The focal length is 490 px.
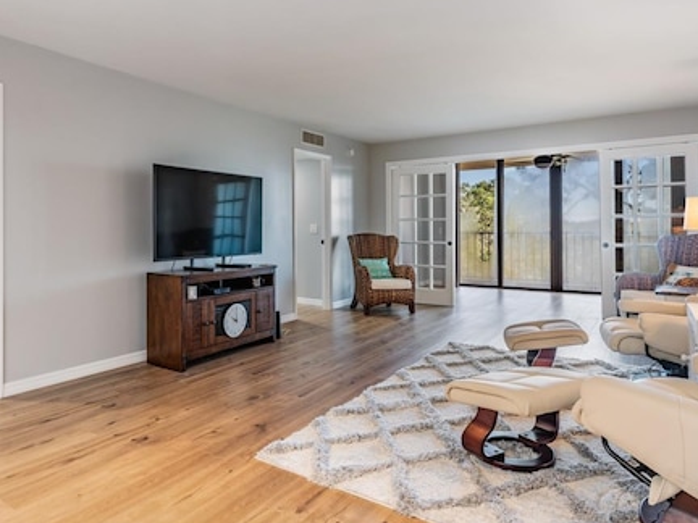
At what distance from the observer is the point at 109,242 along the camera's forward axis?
3.80m

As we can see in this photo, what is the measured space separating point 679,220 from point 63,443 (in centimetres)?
640

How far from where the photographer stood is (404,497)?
2.06 metres

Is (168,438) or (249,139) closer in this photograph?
(168,438)

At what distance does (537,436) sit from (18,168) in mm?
3571

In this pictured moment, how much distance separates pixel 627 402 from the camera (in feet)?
5.72

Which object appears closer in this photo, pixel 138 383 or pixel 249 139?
pixel 138 383

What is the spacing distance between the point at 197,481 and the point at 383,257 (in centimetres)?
509

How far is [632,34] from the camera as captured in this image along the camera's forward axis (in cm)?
356

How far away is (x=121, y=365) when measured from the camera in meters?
3.90

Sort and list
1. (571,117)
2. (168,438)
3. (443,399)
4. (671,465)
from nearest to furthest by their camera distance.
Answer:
(671,465), (168,438), (443,399), (571,117)

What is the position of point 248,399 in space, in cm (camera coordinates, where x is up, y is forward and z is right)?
(-91, 323, -67)

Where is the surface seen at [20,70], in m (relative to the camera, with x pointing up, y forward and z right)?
(1.32, 3.15, -2.26)

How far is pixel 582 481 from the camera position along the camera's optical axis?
2.27 meters

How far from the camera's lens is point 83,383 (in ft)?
11.3

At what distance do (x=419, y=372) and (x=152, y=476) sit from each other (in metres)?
2.20

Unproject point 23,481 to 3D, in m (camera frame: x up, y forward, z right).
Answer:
(-0.98, 2.08, -1.45)

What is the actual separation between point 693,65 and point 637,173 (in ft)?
6.50

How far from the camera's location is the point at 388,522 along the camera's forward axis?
1.92 meters

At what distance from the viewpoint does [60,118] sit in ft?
11.2

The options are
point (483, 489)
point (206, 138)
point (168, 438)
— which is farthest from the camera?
point (206, 138)

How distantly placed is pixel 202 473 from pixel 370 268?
4697 millimetres
